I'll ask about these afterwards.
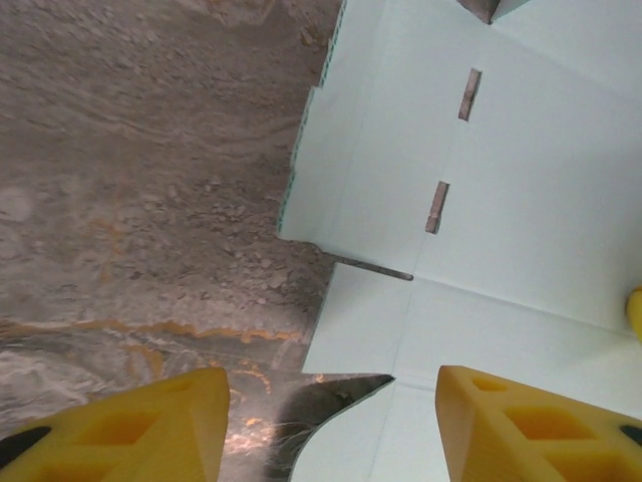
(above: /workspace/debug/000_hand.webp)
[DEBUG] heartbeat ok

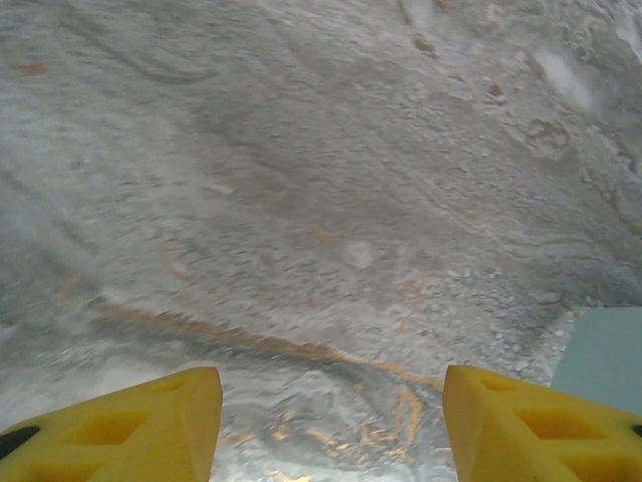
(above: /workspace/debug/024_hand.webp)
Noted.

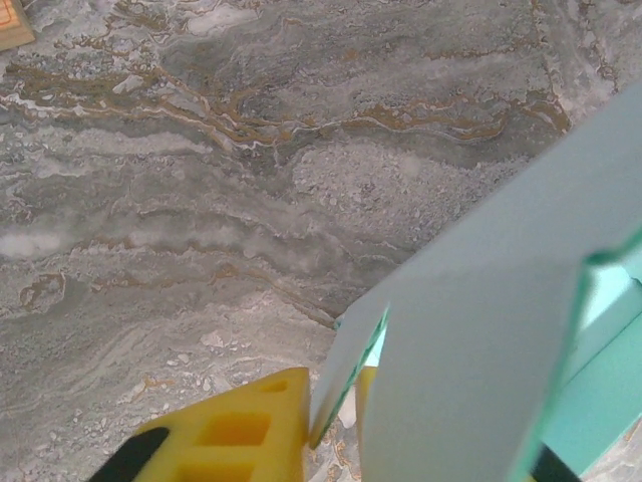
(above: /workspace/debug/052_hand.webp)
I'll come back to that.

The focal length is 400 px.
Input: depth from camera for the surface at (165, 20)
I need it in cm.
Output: About 21.9 centimetres.
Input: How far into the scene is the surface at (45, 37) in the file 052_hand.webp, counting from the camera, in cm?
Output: Around 21.1 centimetres.
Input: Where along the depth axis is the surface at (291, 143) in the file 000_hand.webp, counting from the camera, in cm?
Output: 13.5 centimetres or so.
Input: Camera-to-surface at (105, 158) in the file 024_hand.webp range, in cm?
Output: Its depth is about 12.5 centimetres.
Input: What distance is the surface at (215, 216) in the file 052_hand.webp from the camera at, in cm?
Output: Somewhere near 20.3 centimetres.
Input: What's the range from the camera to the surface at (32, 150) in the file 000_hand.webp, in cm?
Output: The surface at (32, 150) in the file 000_hand.webp sits about 11.4 centimetres away.
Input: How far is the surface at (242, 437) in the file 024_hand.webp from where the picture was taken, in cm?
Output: Close to 13.5 centimetres.
